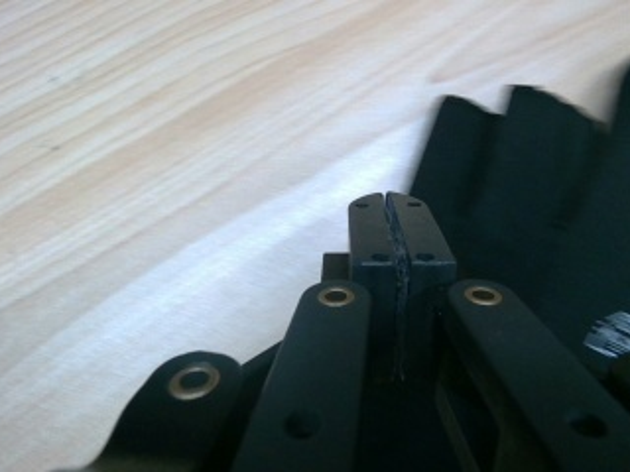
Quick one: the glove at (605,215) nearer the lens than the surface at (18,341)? yes
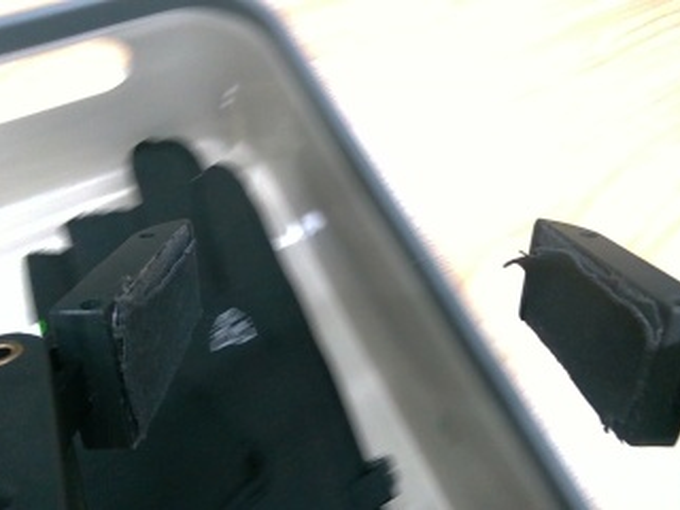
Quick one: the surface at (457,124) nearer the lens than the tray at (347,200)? no
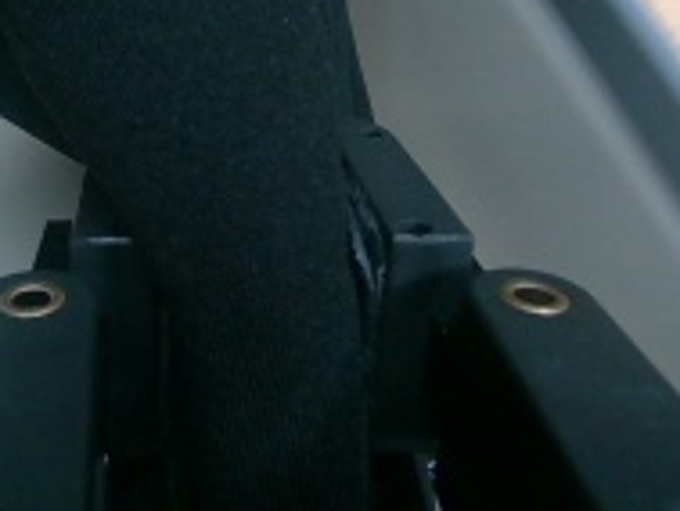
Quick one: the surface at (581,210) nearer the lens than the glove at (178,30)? no
